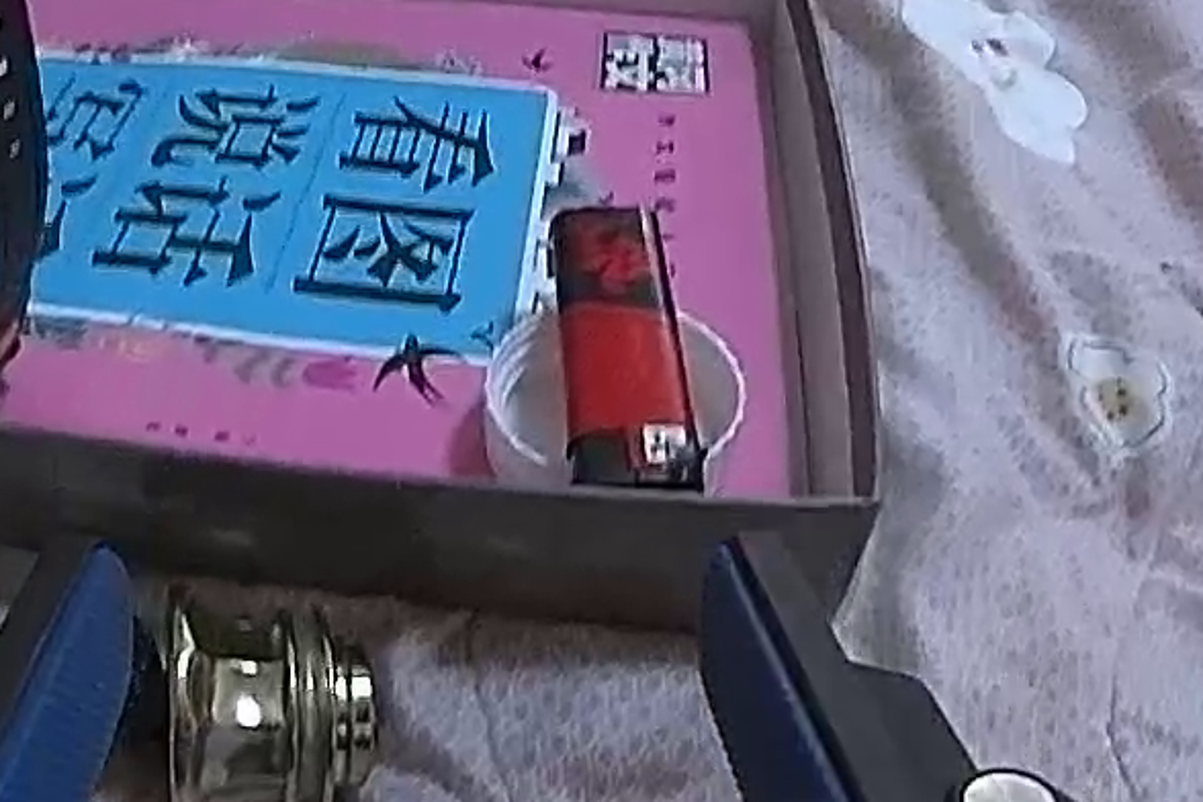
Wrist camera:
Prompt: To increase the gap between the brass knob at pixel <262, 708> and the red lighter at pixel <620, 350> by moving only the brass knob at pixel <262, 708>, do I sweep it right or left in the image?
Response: left

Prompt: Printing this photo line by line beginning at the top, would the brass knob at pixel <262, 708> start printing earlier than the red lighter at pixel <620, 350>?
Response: no

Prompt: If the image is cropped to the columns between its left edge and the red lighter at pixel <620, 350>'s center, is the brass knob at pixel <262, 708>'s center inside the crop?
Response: yes

